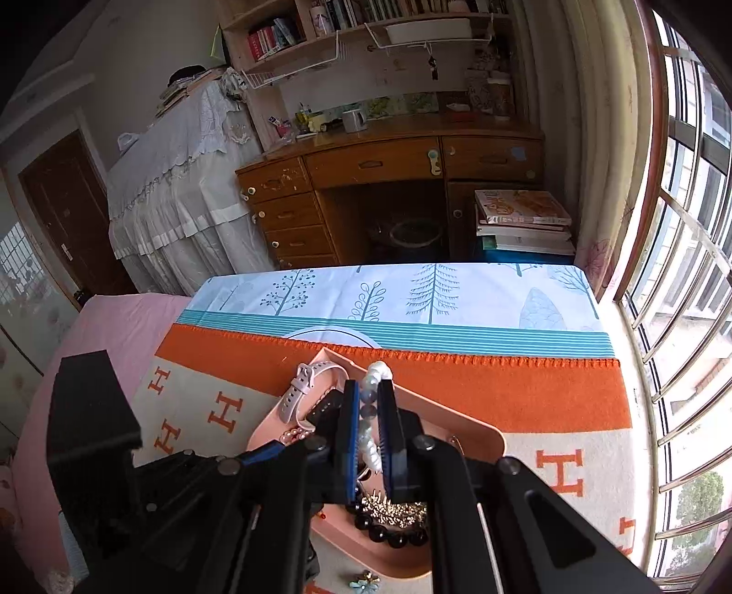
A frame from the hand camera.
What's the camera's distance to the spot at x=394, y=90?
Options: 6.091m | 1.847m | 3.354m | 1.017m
1.017m

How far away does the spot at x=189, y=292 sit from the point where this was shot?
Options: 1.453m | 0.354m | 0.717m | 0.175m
1.453m

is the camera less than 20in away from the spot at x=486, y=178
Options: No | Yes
No

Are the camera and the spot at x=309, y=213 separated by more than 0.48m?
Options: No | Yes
Yes

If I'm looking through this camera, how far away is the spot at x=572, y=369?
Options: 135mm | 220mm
220mm

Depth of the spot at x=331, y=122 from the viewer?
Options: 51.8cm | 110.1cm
110.1cm

